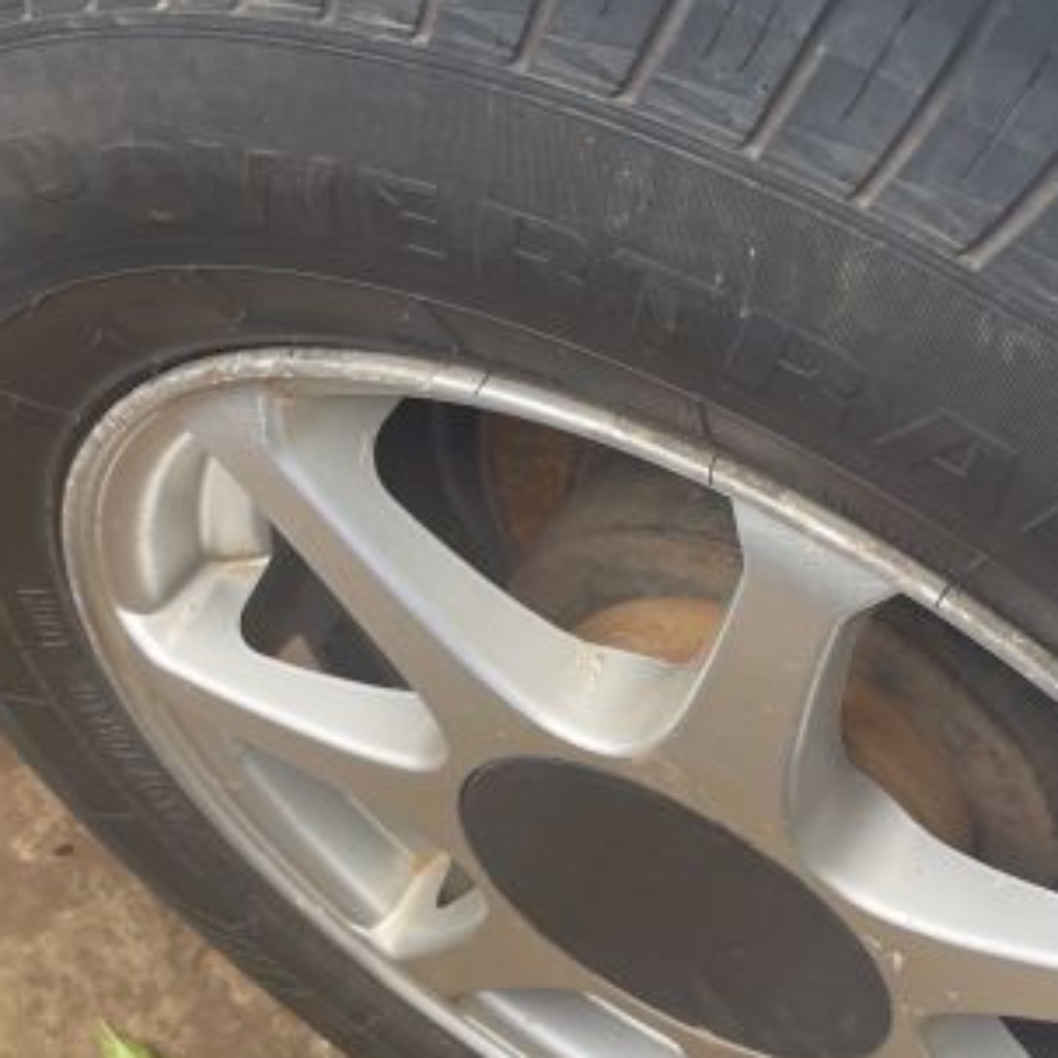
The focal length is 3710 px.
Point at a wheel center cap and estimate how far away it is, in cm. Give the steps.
Position in the image: (675, 909)
Endpoints: (466, 783), (888, 1035)
Size in pixels = √((888 − 466)² + (1035 − 783)²) = 492 px
Actual size ≈ 14.4 cm
Depth = focal length × actual size / size in pixels = 3710 × 14.4 / 492 = 108.6 cm
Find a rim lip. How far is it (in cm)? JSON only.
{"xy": [916, 588], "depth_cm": 92.4}
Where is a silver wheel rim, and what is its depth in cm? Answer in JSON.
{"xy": [776, 790], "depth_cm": 101.2}
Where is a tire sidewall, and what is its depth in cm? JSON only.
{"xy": [934, 459], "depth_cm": 88.8}
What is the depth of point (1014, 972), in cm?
102.7
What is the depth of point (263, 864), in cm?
120.6
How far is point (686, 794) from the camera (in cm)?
103.4
